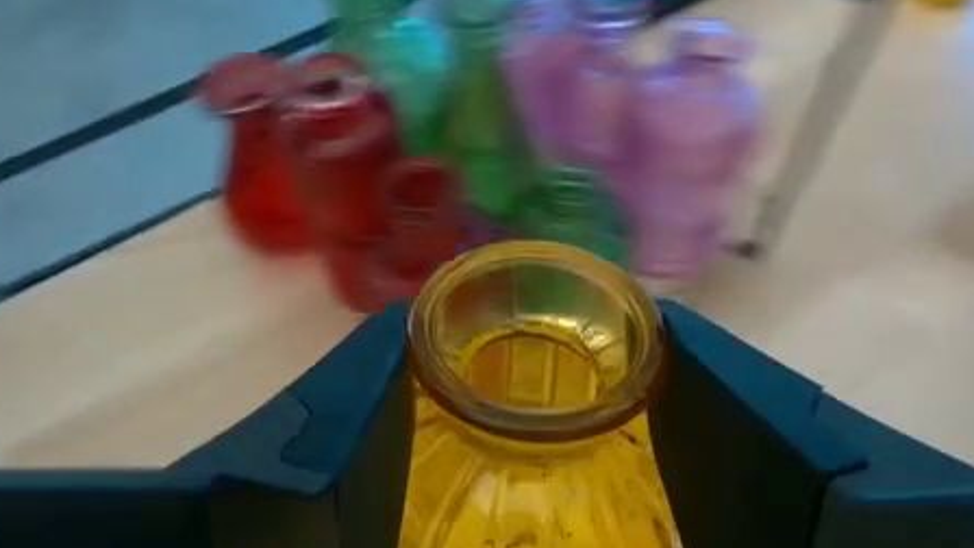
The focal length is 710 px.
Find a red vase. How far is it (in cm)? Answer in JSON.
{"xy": [240, 88], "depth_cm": 32.2}
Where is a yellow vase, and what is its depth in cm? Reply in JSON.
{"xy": [538, 514], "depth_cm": 10.1}
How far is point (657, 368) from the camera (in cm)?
9.0
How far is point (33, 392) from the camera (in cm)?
33.9
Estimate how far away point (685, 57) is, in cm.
28.6
